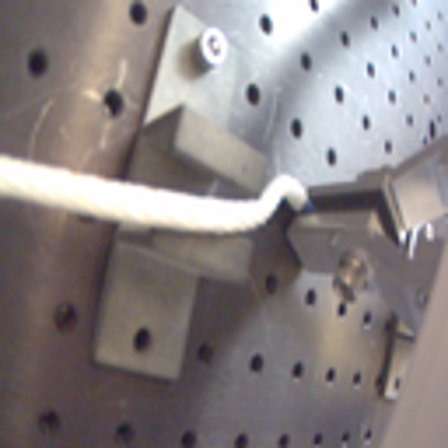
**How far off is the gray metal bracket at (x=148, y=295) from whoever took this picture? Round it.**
Roughly 11 cm

